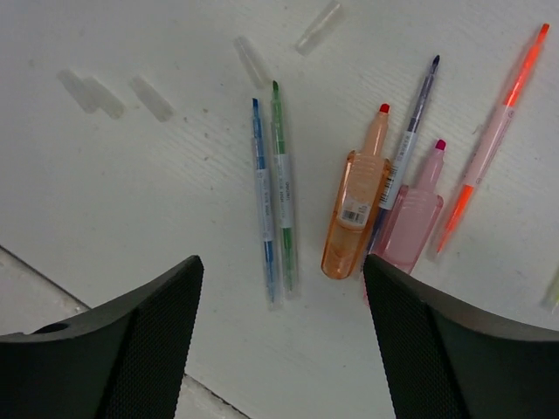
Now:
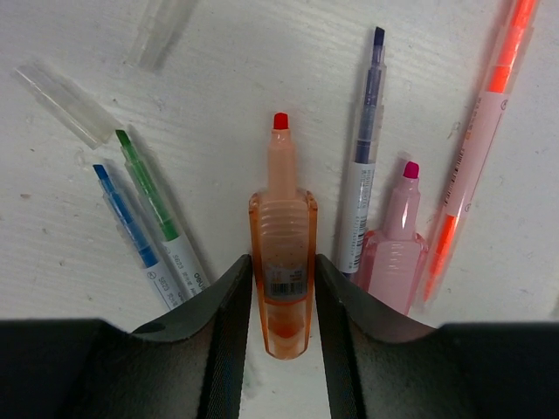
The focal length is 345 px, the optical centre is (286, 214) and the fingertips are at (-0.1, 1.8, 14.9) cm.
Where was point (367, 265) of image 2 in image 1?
[398, 205]
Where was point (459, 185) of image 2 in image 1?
[475, 165]
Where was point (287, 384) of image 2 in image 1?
[319, 303]
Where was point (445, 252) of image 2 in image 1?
[458, 213]
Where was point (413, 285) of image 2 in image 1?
[428, 229]
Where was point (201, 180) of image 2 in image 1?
[308, 125]
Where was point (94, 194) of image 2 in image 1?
[245, 117]
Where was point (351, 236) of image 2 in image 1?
[391, 181]
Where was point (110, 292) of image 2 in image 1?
[227, 185]
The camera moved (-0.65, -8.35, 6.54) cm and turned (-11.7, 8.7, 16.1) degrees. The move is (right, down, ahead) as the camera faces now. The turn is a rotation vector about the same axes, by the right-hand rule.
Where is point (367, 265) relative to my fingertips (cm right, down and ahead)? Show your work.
Match in image 1: (398, 205)
Lens distortion: small
Corrected for the turn = (398, 205) rotated by (11.7, -8.7, -16.1) degrees = (329, 112)
Parallax in y = 112 - 265 = -153 px
Pixels from centre = 112 - 214 = -102 px
Depth = (focal length × move down - pixels from centre × move ahead) / parallax = (345 × (-8.35) - (-102) × 6.54) / (-153) = (-2880.75 - (-667.08)) / (-153) = -2213.67 / (-153) = 14.5 cm
Right of the camera = (x - centre x) × depth / focal length = (367 - 286) × 14.5 / 345 = 3.4 cm
Down from the camera = (y - centre y) × depth / focal length = (265 - 214) × 14.5 / 345 = 2.1 cm
Offset = (right, down, depth) - fingertips = (3.4, 2.1, 14.5) - (-0.1, 1.8, 14.9) = (3.5, 0.3, -0.4) cm
Between the fingers? maybe
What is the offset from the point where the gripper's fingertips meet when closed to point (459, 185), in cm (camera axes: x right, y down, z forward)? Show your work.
Match in image 1: (475, 165)
Lens distortion: small
Corrected for the turn = (475, 165) rotated by (11.7, -8.7, -16.1) degrees = (392, 52)
Parallax in y = 52 - 185 = -133 px
Pixels from centre = 52 - 214 = -162 px
Depth = (focal length × move down - pixels from centre × move ahead) / parallax = (345 × (-8.35) - (-162) × 6.54) / (-133) = (-2880.75 - (-1059.48)) / (-133) = -1821.27 / (-133) = 13.7 cm
Right of the camera = (x - centre x) × depth / focal length = (459 - 286) × 13.7 / 345 = 6.9 cm
Down from the camera = (y - centre y) × depth / focal length = (185 - 214) × 13.7 / 345 = -1.2 cm
Offset = (right, down, depth) - fingertips = (6.9, -1.2, 13.7) - (-0.1, 1.8, 14.9) = (7.0, -3.0, -1.2) cm
Between the fingers? no
